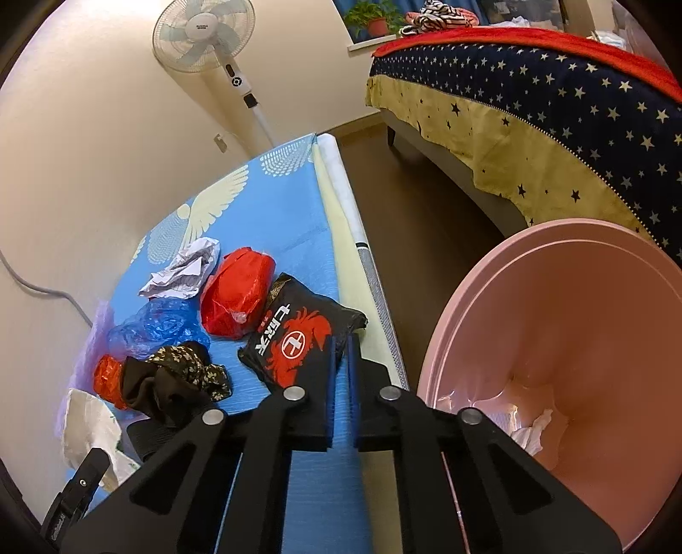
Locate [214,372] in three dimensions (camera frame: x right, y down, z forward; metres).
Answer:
(-0.082, 0.060, 0.149)

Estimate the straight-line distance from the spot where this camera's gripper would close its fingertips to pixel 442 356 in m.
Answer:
0.05

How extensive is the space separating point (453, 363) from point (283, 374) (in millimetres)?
97

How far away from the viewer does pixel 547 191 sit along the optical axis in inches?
8.59

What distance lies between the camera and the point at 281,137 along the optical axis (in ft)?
4.17

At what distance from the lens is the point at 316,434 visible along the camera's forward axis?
0.06 m

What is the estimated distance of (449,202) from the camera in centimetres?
75.8

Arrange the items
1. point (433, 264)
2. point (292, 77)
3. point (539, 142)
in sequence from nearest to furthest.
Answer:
point (539, 142), point (433, 264), point (292, 77)

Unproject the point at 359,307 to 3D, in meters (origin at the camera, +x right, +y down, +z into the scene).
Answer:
(0.011, 0.016, 0.153)

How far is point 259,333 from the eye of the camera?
0.528ft

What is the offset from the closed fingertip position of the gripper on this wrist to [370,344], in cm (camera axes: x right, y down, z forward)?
(1.5, -0.2, 0.8)

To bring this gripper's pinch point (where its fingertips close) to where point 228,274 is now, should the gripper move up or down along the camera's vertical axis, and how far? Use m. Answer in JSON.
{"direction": "up", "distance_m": 0.041}

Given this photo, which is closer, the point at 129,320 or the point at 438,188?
the point at 129,320

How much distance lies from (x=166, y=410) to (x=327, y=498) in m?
0.10

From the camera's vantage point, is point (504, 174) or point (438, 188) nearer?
point (504, 174)

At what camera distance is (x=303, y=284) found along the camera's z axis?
0.17 m

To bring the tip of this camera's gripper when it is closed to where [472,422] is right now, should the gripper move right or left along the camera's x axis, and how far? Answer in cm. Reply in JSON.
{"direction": "right", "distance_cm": 3.7}

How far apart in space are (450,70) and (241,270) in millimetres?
432

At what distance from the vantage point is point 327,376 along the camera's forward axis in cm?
8.9

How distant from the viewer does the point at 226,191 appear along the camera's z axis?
393mm

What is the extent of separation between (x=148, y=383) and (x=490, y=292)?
0.22 metres

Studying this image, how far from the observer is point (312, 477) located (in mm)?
97

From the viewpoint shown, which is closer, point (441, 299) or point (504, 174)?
point (504, 174)

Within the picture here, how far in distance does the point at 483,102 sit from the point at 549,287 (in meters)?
0.27

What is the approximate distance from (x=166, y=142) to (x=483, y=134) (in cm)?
89.8

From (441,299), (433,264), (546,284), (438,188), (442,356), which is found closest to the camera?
(442,356)

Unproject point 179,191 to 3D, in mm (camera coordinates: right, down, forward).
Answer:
(-509, -280, 681)
